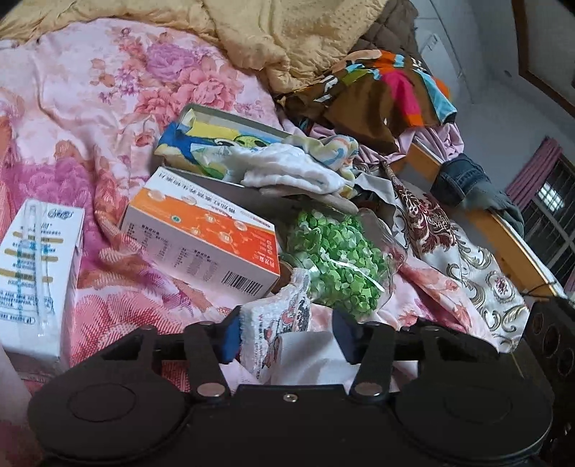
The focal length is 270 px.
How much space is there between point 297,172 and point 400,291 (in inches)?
8.94

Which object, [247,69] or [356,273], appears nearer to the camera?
[356,273]

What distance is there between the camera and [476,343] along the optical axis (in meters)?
0.076

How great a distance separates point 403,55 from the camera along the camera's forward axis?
641 millimetres

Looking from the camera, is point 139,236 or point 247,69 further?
point 247,69

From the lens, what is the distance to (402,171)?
654 millimetres

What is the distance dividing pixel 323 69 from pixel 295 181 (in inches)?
23.11

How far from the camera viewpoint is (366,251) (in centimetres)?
29.0

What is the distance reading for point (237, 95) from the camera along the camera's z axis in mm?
527

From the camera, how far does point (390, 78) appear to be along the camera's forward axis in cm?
54.9

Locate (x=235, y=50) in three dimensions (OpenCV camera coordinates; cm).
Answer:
(-13.0, -45.7, 49.1)

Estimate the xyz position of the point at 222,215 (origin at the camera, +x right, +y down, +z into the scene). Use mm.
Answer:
(-56, -27, 214)

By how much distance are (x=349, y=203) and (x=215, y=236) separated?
15.9cm

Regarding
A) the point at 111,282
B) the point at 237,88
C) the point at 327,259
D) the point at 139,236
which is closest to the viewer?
the point at 111,282

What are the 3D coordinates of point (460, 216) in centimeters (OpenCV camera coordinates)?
(38.6, -7.2, 52.5)

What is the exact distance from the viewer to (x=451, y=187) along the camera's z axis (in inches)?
19.33

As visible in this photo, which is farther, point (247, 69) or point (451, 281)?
point (247, 69)

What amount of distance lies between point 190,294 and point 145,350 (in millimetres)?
101

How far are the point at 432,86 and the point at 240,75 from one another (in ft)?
1.683

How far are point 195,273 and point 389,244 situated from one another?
9.18 inches

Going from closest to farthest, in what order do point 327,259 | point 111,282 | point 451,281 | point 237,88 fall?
1. point 111,282
2. point 327,259
3. point 451,281
4. point 237,88

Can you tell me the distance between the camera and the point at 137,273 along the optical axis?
142 mm

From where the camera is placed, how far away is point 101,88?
0.294 metres
